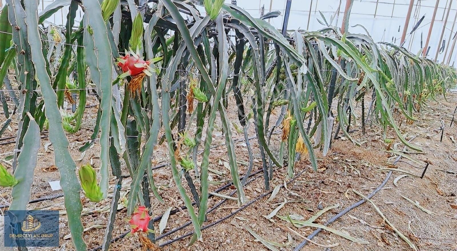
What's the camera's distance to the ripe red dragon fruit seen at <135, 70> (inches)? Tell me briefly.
The ripe red dragon fruit seen at <135, 70> sits 43.0 in from the camera.
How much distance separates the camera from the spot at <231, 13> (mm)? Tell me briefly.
Along the camera's viewing axis, the spot at <231, 13> is 1577 mm out.
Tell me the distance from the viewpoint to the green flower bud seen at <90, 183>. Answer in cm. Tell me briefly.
The green flower bud seen at <90, 183> appears at a camera distance of 94.0 cm.
